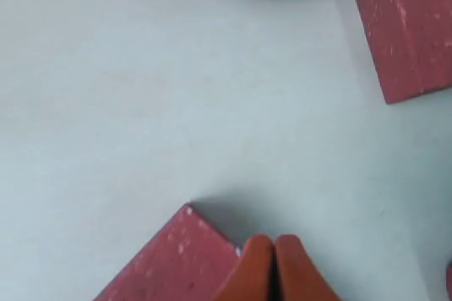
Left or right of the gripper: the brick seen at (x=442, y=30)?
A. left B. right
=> B. right
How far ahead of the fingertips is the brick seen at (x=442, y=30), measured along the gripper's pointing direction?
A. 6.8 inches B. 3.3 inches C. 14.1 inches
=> A. 6.8 inches
